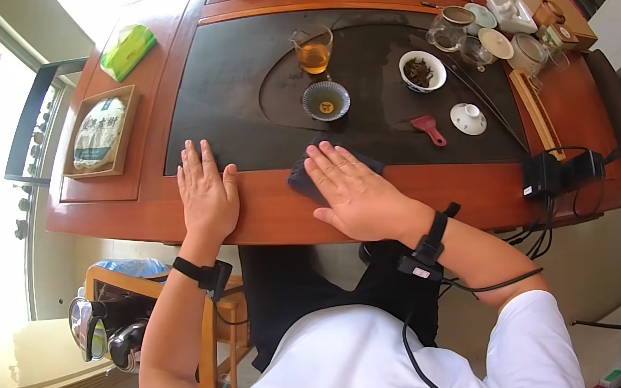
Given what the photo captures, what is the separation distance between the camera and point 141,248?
119.4cm

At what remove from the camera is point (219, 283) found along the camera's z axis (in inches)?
17.12

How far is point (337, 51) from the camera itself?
1.785 feet

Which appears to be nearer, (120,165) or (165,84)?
(120,165)

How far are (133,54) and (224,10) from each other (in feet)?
0.86

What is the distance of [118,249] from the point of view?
1.17 m

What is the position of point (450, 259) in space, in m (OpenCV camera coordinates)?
(0.192, 0.092, 0.348)

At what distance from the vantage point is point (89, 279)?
1.912ft

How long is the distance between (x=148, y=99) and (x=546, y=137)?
0.89 m

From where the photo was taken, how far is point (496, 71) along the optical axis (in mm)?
501

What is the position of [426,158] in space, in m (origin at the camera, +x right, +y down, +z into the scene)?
(0.204, -0.063, 0.465)

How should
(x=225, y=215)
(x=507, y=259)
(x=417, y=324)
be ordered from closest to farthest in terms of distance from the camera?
(x=507, y=259) → (x=225, y=215) → (x=417, y=324)

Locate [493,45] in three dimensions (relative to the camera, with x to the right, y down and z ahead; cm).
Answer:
(39.7, -32.5, 45.5)

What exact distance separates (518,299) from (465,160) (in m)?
0.28

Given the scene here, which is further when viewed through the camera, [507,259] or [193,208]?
[193,208]

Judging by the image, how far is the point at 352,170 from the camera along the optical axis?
17.36 inches

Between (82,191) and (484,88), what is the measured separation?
36.67 inches

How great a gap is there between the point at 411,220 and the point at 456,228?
6.5cm

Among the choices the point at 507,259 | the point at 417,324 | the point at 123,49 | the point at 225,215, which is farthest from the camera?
the point at 123,49

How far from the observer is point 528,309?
0.24 metres

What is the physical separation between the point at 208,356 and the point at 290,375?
340 mm

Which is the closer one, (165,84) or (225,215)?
(225,215)

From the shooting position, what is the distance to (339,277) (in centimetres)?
110.6
